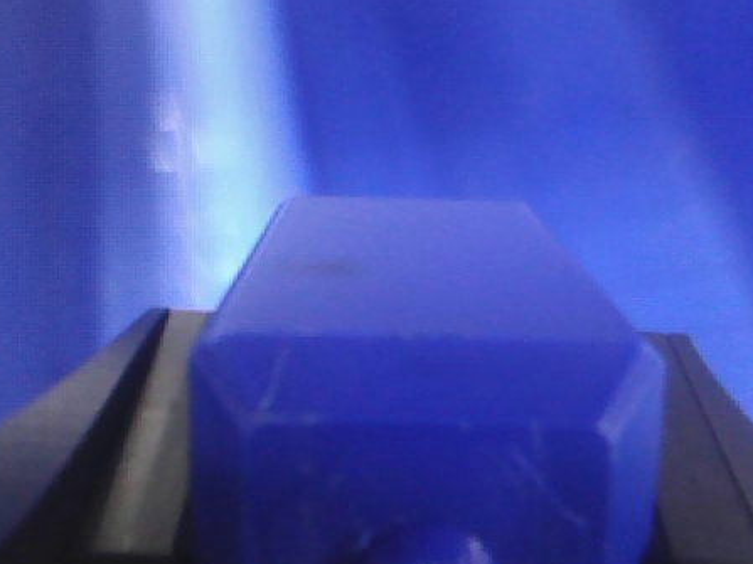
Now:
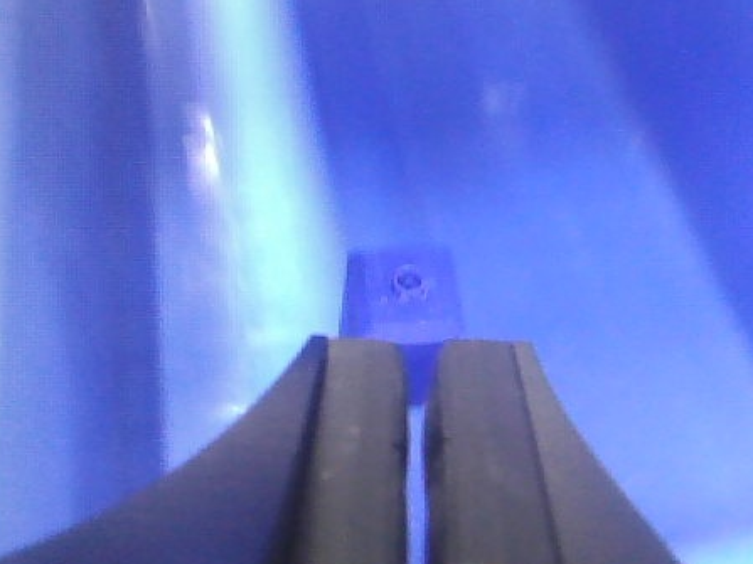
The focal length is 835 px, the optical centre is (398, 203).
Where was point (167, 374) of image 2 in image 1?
hidden
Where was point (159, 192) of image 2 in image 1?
[95, 197]
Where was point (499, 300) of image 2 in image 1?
hidden
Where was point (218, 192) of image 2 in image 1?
[171, 196]
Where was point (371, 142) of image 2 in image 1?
[367, 122]
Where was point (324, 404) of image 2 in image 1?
on the gripper
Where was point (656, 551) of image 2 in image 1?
on the gripper
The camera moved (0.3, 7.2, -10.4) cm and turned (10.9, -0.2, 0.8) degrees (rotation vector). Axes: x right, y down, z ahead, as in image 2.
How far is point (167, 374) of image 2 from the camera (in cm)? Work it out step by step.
Match in image 1: hidden, so can't triangulate
Depth ≈ 39.1 cm
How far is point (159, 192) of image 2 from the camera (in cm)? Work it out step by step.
Match in image 1: (95, 197)
Lens distortion: small
Corrected for the turn = (95, 197) rotated by (-10.9, 0.2, -0.8) degrees = (94, 362)
Shift in y = 362 − 192 = 170 px
Pixels from centre = 362 − 203 = 159 px
Depth = (focal length × move down − pixels from centre × move ahead) / shift = (835 × 7.2 − 159 × (-10.4)) / 170 = (6012 − (-1653.6)) / 170 = 7665.6 / 170 = 45.1 cm
